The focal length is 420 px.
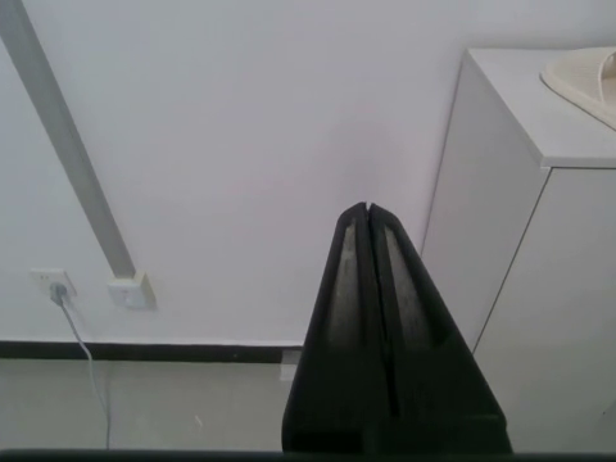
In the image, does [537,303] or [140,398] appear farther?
[140,398]

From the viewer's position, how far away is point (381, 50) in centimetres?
52.5

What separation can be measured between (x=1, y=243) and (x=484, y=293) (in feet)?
2.665

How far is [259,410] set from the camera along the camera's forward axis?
0.918 m

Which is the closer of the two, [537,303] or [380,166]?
[537,303]

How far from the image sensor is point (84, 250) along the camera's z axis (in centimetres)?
78.2

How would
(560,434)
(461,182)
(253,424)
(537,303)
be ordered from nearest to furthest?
(537,303)
(461,182)
(560,434)
(253,424)

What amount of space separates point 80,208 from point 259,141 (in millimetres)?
333

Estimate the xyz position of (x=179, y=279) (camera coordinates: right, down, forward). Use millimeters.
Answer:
(-245, 92, 820)

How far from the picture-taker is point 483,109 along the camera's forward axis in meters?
0.440

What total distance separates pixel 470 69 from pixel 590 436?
27.26 inches

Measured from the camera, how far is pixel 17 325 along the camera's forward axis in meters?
0.953

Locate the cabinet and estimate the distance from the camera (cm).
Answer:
[592,257], 36.8 cm

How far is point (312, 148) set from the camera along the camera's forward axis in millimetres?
615

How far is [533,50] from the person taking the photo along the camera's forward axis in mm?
496

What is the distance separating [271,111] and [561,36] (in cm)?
37.7

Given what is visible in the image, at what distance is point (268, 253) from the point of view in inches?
30.04

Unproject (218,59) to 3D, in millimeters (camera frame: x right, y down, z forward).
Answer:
(-112, -216, 542)
